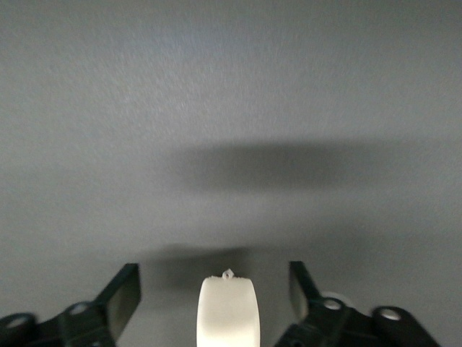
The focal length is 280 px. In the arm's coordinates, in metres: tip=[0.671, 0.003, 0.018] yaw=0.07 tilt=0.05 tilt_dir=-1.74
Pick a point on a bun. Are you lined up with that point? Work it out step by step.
Bun: at (227, 312)
Spot straight below the gripper: (215, 282)
Gap right in the picture ≈ 0.008 m
Gap up in the picture ≈ -0.002 m
Picture right, in the arm's axes = (cos(yaw), sin(yaw)) = (cos(0.07), sin(0.07)) = (0.998, 0.070)
Picture up, in the arm's axes = (-sin(yaw), cos(yaw)) = (-0.070, 0.998)
Move = gap right × picture right + gap up × picture up = 0.008 × (0.998, 0.070) + (-0.002) × (-0.070, 0.998) = (0.008, -0.001) m
Goal = tip + move = (0.671, 0.003) + (0.008, -0.001) = (0.679, 0.002) m
Length of the move = √(0.008² + (-0.001)²) = 0.008 m
Lined up (within 0.02 m)? 0.008 < 0.02, so yes
